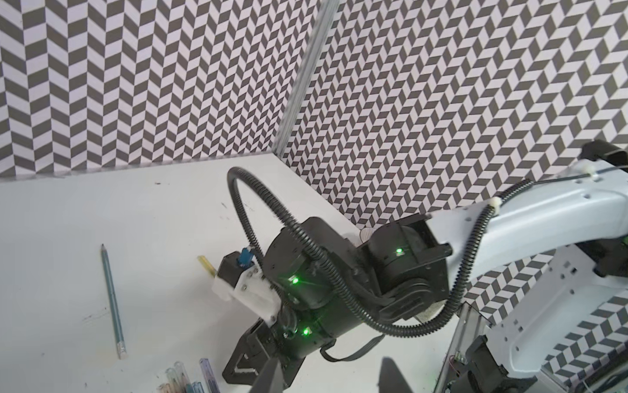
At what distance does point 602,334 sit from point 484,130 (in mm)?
472

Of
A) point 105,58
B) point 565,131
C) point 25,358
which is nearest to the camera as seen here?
point 25,358

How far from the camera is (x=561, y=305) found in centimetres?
33.2

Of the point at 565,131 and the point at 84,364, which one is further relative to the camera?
the point at 565,131

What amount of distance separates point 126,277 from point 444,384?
56.2 cm

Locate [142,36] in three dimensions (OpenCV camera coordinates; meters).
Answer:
(-0.301, -0.262, 0.528)

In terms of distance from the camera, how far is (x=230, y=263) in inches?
13.57

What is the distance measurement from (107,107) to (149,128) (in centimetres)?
9.4

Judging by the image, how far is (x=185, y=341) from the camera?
399 mm

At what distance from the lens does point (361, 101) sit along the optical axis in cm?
81.7

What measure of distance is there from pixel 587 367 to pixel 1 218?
1120mm

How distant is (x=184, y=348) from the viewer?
391 mm

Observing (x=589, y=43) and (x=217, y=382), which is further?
(x=589, y=43)

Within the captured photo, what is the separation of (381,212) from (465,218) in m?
0.585

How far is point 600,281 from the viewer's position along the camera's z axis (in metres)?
0.295

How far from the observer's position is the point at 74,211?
482 mm

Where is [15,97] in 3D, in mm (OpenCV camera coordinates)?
(-443, -137, 446)

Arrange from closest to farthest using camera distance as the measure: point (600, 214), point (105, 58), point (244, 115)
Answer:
point (600, 214) < point (105, 58) < point (244, 115)

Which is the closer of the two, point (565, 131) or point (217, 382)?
point (217, 382)

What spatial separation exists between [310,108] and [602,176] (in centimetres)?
73.7

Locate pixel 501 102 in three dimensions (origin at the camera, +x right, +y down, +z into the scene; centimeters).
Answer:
(40.5, -19.0, 63.2)

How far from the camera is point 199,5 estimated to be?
1.876ft

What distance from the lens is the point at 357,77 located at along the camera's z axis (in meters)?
0.809
